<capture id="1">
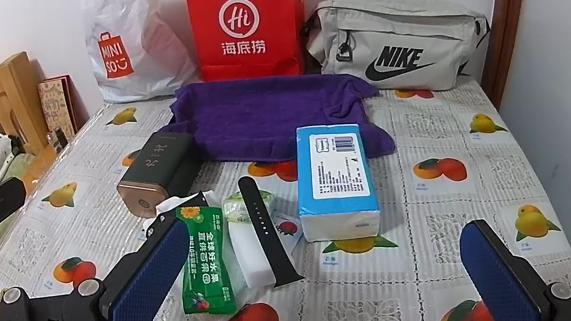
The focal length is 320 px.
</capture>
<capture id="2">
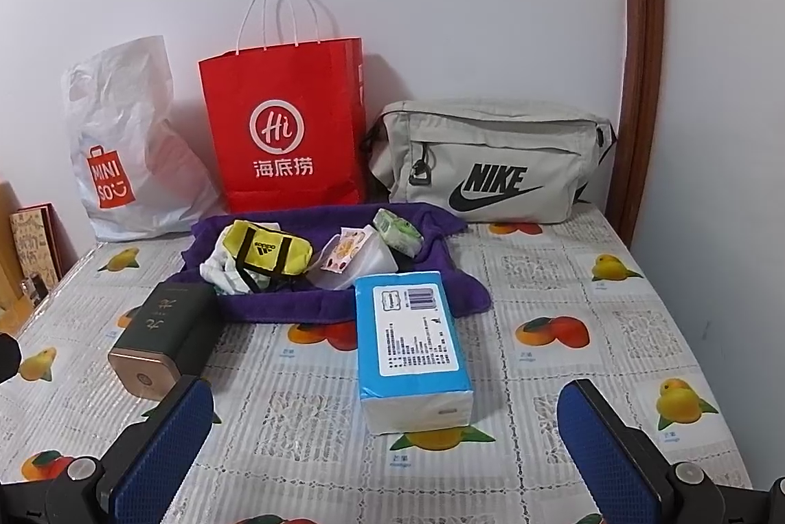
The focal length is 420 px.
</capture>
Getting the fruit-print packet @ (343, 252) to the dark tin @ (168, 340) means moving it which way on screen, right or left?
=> Left
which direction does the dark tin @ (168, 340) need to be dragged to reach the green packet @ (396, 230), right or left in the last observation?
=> Right
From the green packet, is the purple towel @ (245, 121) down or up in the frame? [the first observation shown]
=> Up
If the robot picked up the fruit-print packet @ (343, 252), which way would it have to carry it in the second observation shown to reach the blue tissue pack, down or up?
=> Down
